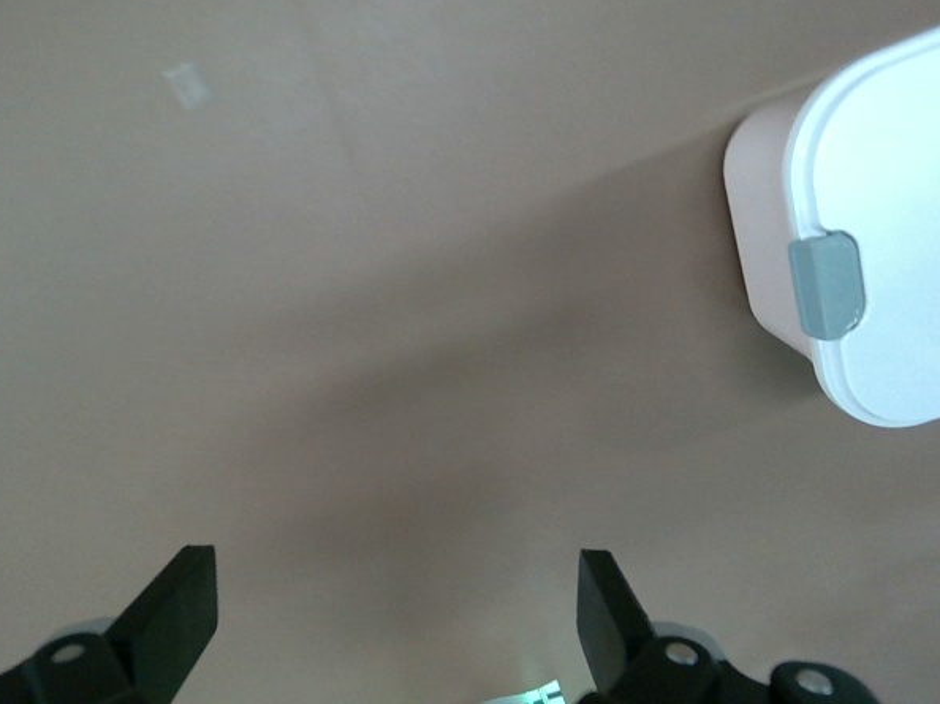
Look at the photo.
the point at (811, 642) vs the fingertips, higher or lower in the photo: lower
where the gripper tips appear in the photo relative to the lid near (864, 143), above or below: below
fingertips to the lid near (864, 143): right 25.0 cm / up 15.2 cm / forward 19.3 cm
